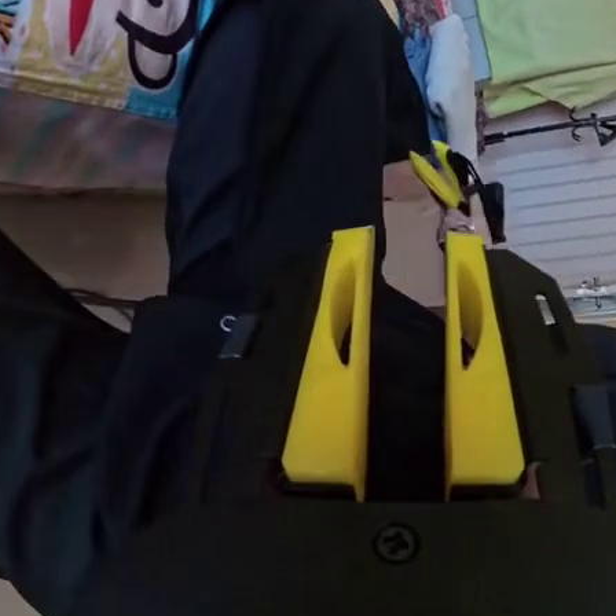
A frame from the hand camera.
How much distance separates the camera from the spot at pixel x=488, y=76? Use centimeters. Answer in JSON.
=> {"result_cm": 152.5}
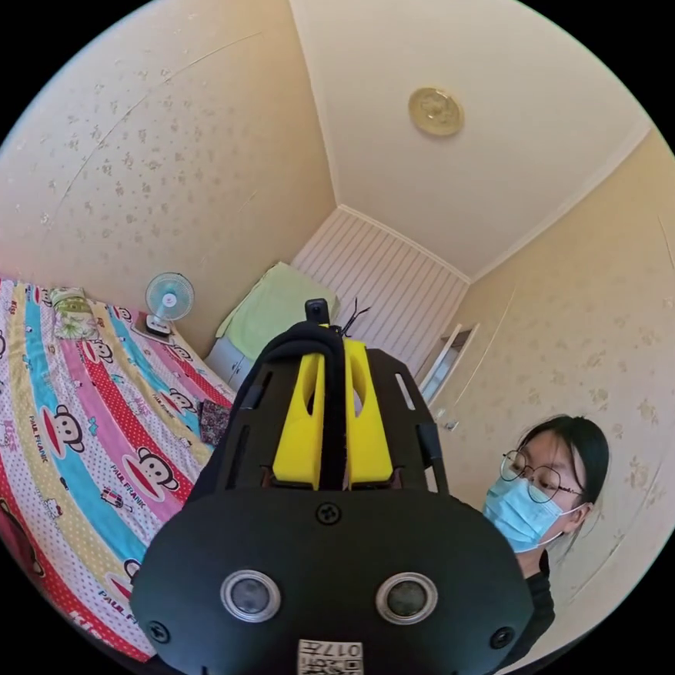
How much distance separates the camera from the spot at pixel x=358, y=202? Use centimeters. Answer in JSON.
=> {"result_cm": 221.7}
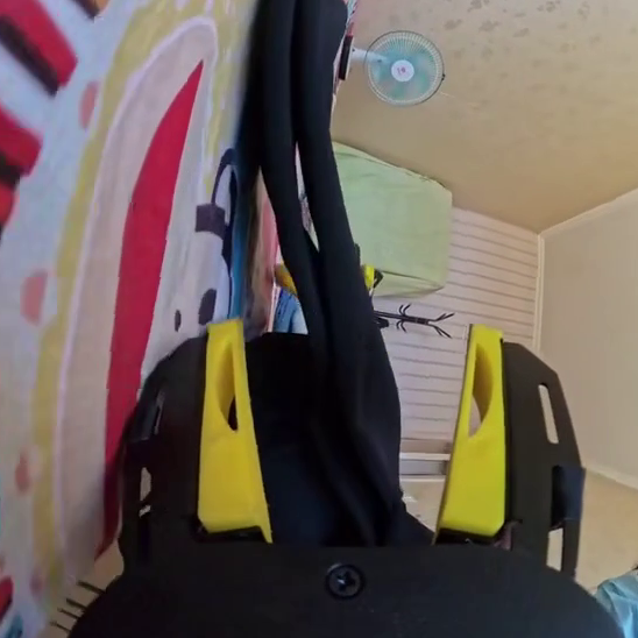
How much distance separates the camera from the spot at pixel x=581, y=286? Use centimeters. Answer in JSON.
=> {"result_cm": 200.9}
